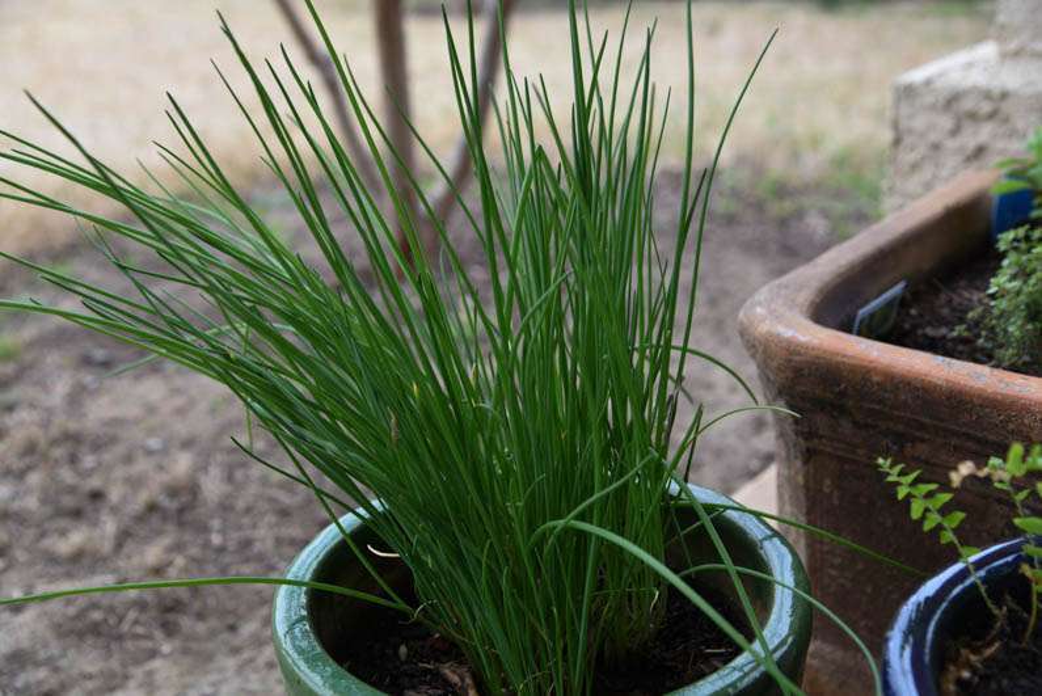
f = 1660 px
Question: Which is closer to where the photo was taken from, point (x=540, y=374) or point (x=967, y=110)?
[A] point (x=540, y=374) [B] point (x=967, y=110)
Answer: [A] point (x=540, y=374)

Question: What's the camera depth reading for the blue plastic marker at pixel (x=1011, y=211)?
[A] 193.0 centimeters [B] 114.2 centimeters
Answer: [B] 114.2 centimeters

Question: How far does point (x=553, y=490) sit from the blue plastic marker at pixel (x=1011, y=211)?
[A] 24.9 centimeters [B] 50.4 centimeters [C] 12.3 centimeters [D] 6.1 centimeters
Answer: [B] 50.4 centimeters

